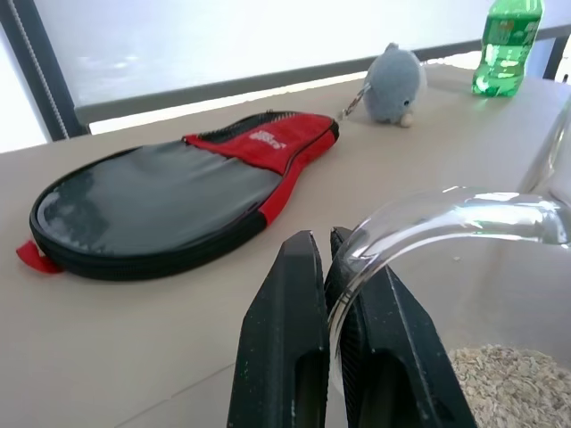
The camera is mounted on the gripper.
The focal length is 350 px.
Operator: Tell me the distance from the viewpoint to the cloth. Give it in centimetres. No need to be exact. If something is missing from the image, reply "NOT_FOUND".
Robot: NOT_FOUND
